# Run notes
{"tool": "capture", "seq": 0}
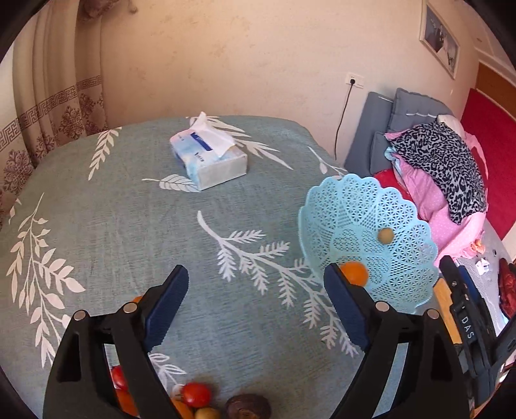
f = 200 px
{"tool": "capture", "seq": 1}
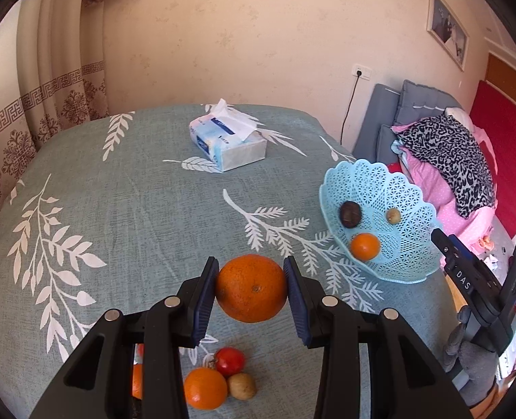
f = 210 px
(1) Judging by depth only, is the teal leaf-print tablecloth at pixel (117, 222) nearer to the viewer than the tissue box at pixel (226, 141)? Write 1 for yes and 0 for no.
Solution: 1
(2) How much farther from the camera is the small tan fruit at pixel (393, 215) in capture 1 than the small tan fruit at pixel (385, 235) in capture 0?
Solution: 4 centimetres
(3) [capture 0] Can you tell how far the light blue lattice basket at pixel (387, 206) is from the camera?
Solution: Approximately 27 centimetres
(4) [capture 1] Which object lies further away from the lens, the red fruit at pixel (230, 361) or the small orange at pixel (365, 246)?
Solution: The small orange
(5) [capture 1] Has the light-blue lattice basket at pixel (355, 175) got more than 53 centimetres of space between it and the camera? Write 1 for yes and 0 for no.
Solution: 0
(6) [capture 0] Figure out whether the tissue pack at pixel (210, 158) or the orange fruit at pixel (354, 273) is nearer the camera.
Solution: The orange fruit
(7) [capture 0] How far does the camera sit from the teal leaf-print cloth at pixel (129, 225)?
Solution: Approximately 24 centimetres
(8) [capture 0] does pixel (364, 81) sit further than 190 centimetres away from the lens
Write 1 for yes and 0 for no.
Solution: 0
